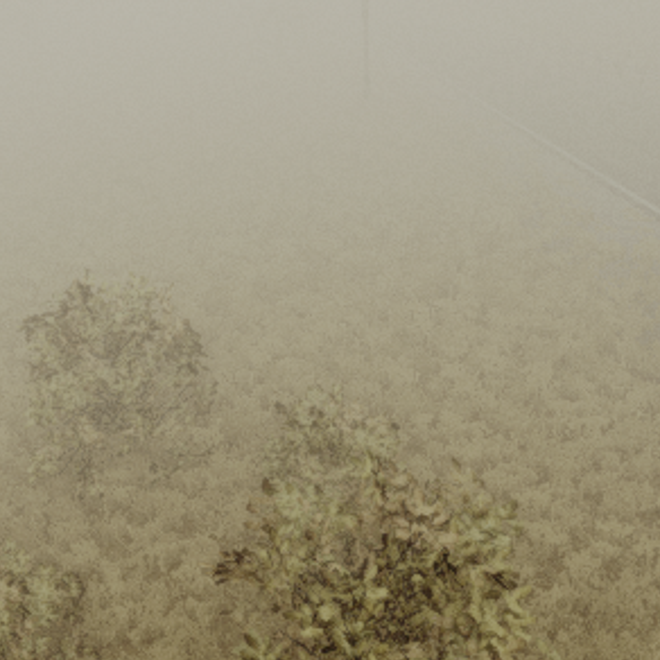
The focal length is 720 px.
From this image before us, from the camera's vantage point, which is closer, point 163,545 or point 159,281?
point 163,545

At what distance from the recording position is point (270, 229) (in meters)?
20.9

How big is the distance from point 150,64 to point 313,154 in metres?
25.5

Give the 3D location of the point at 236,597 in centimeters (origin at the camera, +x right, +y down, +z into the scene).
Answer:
(-132, 364, 988)

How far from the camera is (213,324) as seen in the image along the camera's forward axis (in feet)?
51.5

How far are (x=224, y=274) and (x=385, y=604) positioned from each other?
13.3 meters

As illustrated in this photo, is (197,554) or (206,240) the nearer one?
(197,554)

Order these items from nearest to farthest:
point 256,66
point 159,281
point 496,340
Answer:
point 496,340 → point 159,281 → point 256,66

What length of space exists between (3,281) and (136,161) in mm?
11310

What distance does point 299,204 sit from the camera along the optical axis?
859 inches

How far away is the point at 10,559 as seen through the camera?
326 inches

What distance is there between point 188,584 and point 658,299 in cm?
1202

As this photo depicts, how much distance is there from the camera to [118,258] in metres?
18.6

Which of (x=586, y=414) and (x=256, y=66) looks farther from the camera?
(x=256, y=66)

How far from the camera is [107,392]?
1146 centimetres

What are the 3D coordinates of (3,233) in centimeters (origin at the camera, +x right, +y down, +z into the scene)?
(-1004, -297, 2113)

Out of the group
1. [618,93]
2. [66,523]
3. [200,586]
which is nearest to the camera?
[200,586]

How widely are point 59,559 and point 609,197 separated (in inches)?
736

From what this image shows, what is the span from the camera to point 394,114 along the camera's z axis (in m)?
31.8
